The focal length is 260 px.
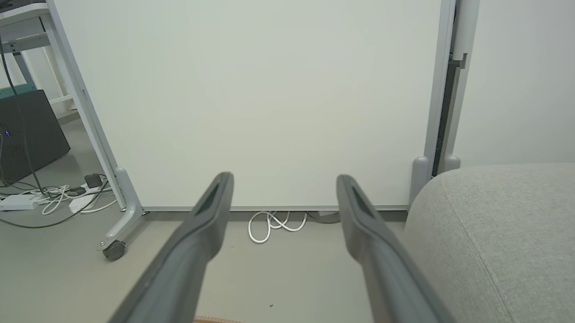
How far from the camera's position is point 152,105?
768 mm

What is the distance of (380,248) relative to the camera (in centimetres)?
7.1

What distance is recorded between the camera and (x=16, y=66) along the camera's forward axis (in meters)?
1.71

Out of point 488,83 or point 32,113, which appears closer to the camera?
point 488,83

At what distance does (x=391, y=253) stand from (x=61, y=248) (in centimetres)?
122.6

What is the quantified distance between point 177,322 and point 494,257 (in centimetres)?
34.0

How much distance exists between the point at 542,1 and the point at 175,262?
814 millimetres

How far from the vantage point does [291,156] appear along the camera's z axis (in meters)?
0.78

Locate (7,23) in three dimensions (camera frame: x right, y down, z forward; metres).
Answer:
(-0.923, -0.456, 0.807)

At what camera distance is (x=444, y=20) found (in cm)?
57.3

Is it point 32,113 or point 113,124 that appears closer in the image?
point 113,124

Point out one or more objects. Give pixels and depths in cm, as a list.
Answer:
- seat (523, 244): 27.2 cm

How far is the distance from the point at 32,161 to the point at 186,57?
1713mm

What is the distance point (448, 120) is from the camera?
2.197 ft

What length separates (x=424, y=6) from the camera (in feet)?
1.86

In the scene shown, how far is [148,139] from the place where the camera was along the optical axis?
821mm

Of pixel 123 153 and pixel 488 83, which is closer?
pixel 488 83

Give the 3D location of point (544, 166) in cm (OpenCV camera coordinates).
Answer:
(42.2, 0.7, 41.2)
